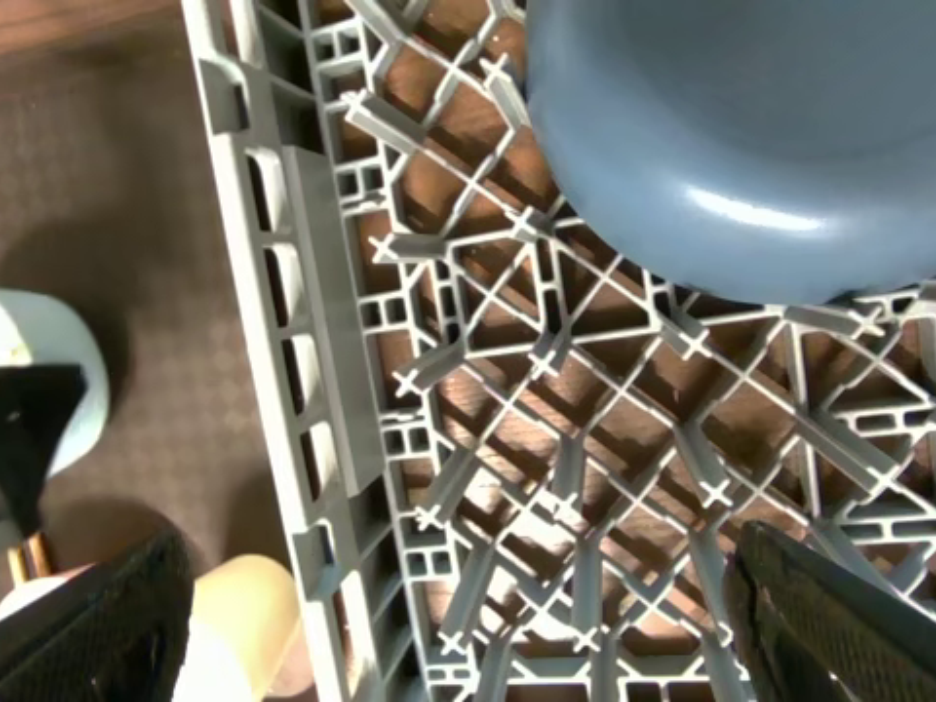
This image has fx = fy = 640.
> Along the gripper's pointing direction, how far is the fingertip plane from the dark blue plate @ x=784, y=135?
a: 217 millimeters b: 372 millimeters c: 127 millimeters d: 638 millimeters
c: 127 millimeters
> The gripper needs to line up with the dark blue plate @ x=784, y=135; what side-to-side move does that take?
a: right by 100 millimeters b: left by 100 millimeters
a: right by 100 millimeters
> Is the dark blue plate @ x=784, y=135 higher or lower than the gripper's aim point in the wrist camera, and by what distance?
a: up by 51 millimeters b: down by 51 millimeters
a: up by 51 millimeters
